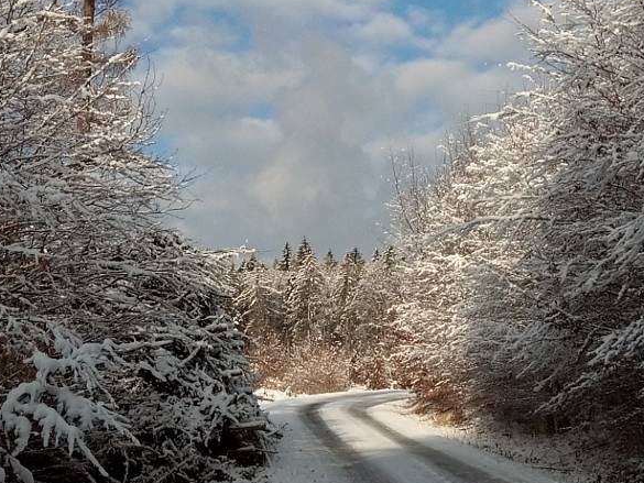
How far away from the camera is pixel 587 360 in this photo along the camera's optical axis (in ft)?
40.9

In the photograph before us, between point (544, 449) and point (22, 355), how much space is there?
1408 cm

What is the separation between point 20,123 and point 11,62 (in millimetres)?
847

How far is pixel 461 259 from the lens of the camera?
16.3 metres

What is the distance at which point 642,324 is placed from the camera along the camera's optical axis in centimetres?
932

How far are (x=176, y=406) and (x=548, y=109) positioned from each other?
870 centimetres

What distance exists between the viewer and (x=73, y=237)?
315 inches

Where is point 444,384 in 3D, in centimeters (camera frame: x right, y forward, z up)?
(421, 2370, -492)

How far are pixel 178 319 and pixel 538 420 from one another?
13159 millimetres

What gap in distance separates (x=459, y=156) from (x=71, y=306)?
20.6 m

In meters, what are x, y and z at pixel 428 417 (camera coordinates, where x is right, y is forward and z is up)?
(4.03, 25.99, -6.63)

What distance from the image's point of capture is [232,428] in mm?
13970

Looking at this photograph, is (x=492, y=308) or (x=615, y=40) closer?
(x=615, y=40)

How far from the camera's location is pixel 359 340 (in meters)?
71.7

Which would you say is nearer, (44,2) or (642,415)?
(44,2)

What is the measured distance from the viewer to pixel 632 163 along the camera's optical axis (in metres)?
9.64

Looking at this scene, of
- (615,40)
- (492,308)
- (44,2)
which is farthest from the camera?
(492,308)

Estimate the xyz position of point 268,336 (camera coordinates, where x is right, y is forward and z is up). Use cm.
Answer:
(-443, 5768, -783)

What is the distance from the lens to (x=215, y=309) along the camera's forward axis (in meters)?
13.9

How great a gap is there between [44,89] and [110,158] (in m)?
1.10

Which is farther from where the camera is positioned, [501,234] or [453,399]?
[453,399]

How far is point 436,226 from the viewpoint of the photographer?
80.7 ft

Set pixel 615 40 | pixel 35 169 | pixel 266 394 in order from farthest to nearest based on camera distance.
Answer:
pixel 266 394 > pixel 615 40 > pixel 35 169
